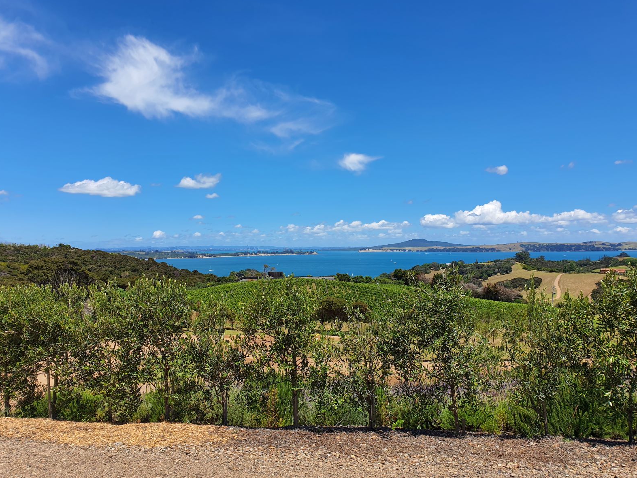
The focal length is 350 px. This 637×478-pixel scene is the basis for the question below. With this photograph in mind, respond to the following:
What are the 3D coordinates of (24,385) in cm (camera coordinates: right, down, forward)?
(-863, 432, 1007)

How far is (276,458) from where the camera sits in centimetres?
672

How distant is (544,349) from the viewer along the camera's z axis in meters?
7.71

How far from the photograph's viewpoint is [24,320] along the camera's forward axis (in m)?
9.23

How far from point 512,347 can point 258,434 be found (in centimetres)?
614

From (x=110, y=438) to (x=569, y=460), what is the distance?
31.2 ft

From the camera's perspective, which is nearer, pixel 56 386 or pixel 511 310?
pixel 56 386

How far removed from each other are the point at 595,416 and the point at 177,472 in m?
9.14

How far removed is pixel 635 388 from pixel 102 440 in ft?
37.4

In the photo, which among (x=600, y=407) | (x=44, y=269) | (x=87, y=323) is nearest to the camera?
(x=600, y=407)

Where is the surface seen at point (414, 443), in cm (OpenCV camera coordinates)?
(202, 432, 733)

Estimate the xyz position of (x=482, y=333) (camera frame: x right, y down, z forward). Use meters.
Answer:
(4.07, 2.36, 8.60)

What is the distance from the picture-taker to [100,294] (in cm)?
947

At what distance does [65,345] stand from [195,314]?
3.55m

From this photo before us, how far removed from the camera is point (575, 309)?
762 centimetres

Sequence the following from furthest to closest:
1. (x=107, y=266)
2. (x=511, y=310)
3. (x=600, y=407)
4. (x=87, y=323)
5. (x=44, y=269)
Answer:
(x=107, y=266)
(x=44, y=269)
(x=511, y=310)
(x=87, y=323)
(x=600, y=407)

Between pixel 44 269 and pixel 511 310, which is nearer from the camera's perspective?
pixel 511 310

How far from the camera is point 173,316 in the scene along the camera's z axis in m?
8.92

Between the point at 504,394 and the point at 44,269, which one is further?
the point at 44,269

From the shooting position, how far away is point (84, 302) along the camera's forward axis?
10.7m

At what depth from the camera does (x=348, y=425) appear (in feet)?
29.1

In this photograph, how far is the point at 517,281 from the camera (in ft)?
260

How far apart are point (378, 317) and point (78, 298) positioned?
915 centimetres
